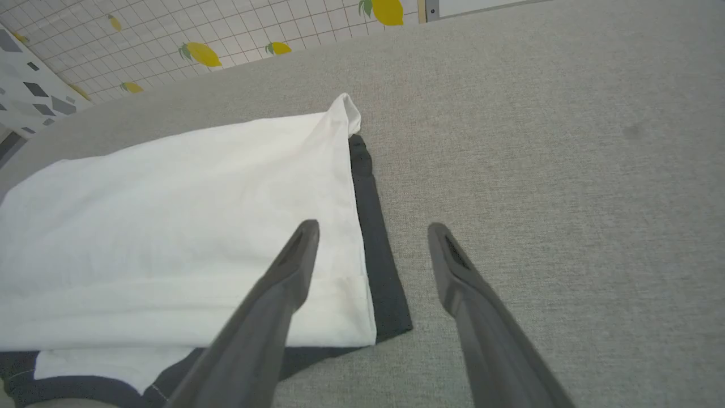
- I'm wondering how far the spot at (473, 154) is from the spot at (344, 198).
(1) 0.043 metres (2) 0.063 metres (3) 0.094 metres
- (3)
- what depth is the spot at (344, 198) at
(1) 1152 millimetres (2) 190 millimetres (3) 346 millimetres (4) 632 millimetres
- (2)
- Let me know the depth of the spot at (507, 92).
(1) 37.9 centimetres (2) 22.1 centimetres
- (2)
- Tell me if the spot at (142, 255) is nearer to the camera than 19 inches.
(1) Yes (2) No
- (1)
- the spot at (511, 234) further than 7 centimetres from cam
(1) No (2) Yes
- (2)
